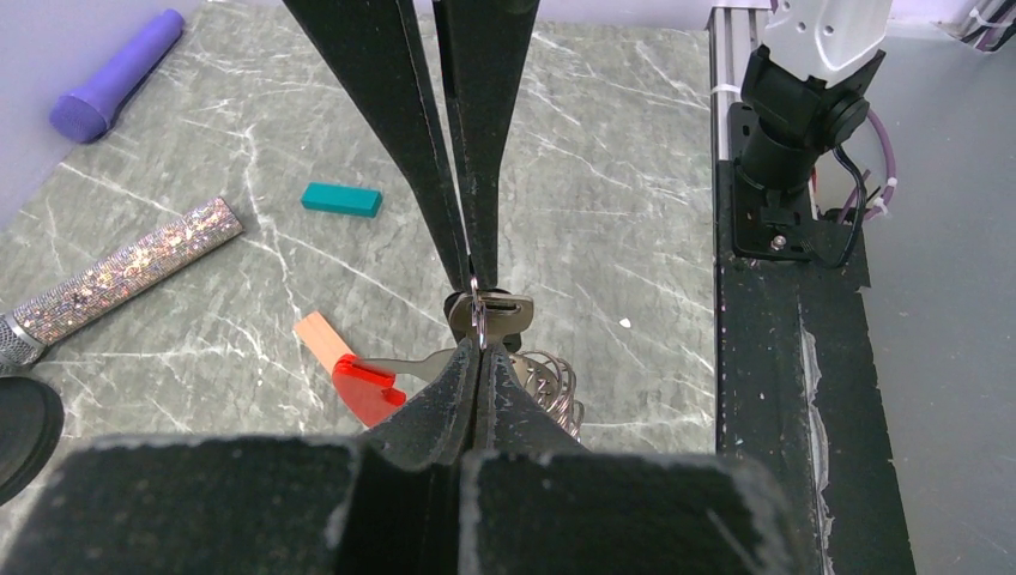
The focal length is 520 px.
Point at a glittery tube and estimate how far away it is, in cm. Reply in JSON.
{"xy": [43, 320], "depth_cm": 42.3}
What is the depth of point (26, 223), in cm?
52.8
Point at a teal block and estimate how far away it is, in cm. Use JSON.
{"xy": [326, 198], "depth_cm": 50.9}
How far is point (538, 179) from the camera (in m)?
0.52
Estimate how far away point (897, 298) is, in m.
0.43
